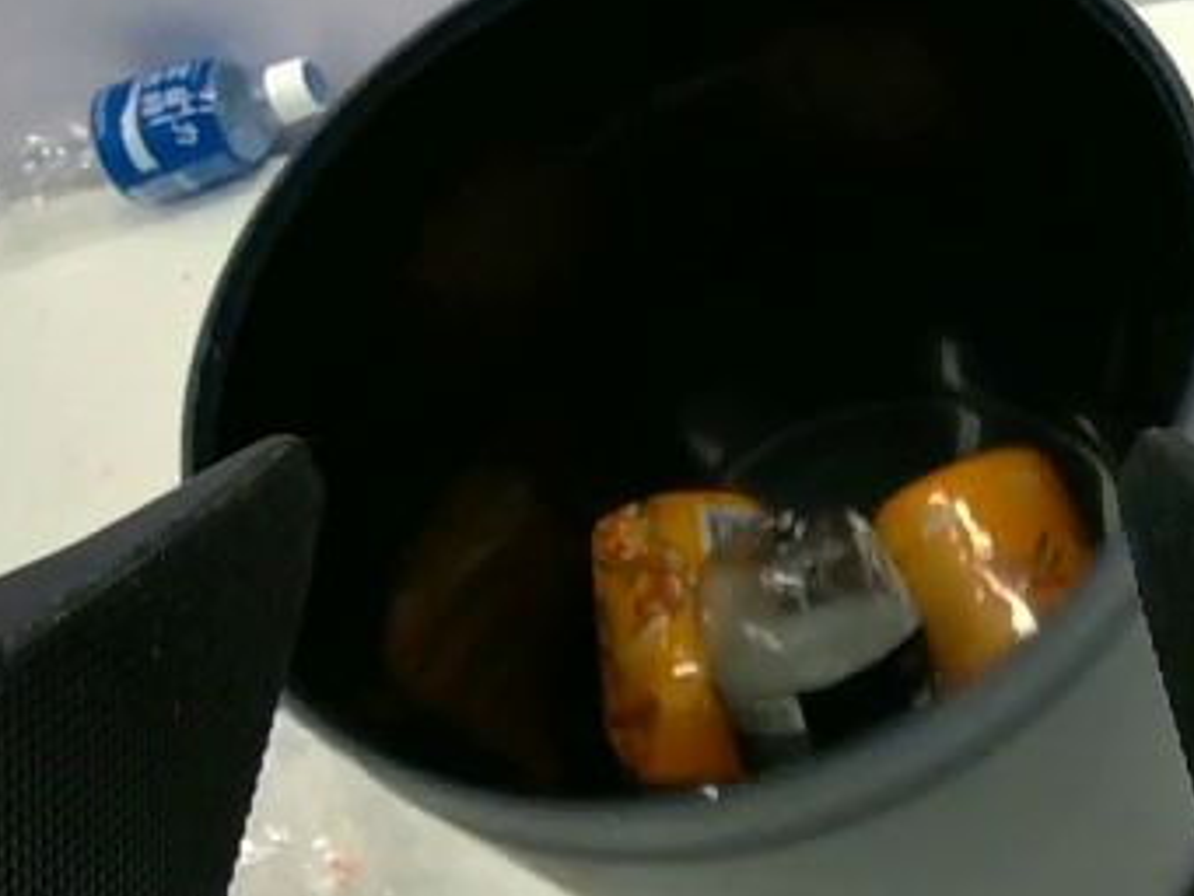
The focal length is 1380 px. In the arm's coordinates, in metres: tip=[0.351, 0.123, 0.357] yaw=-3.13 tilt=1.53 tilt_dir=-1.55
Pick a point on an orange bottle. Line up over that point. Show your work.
Orange bottle: pixel (989, 540)
Going straight down, the gripper lands at: (986, 846)
Error right in the picture: about -0.002 m
Error up in the picture: about 0.106 m
Picture right, in the arm's axes = (cos(yaw), sin(yaw)) = (cos(-3.13), sin(-3.13)) = (-1.000, -0.012)
Picture up, in the arm's axes = (-sin(yaw), cos(yaw)) = (0.012, -1.000)
Move = error right * picture right + error up * picture up = -0.002 * (-1.000, -0.012) + 0.106 * (0.012, -1.000) = (0.003, -0.106) m
Target = tip + move = (0.351, 0.123) + (0.003, -0.106) = (0.354, 0.017) m
Length of the move = sqrt(0.003^2 + (-0.106)^2) = 0.106 m
Lined up before the move (within 0.02 m)? 0.106 >= 0.02, so no
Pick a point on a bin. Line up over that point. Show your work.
Bin: pixel (793, 197)
Going straight down, the gripper lands at: (986, 846)
Error right in the picture: about -0.039 m
Error up in the picture: about 0.189 m
Picture right, in the arm's axes = (cos(yaw), sin(yaw)) = (cos(-3.13), sin(-3.13)) = (-1.000, -0.012)
Picture up, in the arm's axes = (-sin(yaw), cos(yaw)) = (0.012, -1.000)
Move = error right * picture right + error up * picture up = -0.039 * (-1.000, -0.012) + 0.189 * (0.012, -1.000) = (0.041, -0.189) m
Target = tip + move = (0.351, 0.123) + (0.041, -0.189) = (0.392, -0.066) m
Length of the move = sqrt(0.041^2 + (-0.189)^2) = 0.193 m
Lined up before the move (within 0.02 m)? 0.193 >= 0.02, so no
